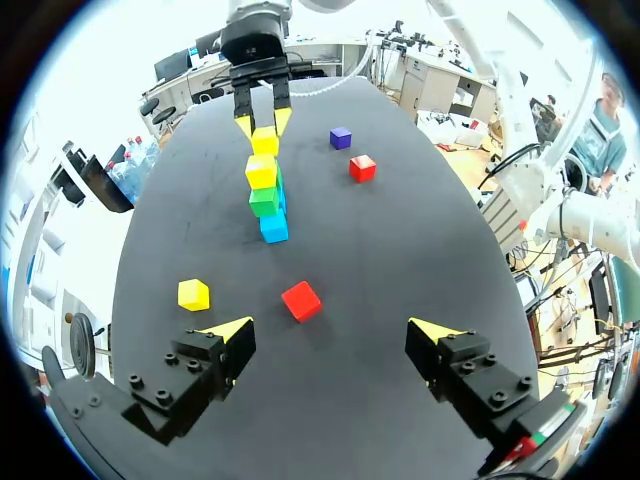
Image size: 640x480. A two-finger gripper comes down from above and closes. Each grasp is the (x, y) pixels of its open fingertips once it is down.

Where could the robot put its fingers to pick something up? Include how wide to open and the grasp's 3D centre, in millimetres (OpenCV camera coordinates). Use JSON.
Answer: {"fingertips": [[346, 181], [379, 167]], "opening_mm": 70, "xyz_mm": [54, -114, 324]}

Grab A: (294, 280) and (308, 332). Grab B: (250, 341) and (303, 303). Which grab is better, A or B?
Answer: A

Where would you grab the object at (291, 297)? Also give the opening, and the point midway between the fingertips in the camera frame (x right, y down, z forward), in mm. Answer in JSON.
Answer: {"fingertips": [[283, 317], [322, 291]], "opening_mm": 52, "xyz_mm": [-29, 66, 224]}

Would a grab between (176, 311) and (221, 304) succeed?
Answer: Yes

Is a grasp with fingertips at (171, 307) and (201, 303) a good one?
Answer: No

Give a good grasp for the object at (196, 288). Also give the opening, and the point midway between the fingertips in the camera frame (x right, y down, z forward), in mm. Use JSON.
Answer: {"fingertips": [[192, 275], [199, 322]], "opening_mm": 66, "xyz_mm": [-171, 68, 222]}

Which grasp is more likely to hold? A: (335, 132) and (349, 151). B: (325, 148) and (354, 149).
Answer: A

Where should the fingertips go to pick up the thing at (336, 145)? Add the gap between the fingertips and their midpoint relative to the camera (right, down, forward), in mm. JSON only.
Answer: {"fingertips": [[326, 143], [354, 145]], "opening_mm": 53, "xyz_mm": [20, -188, 364]}

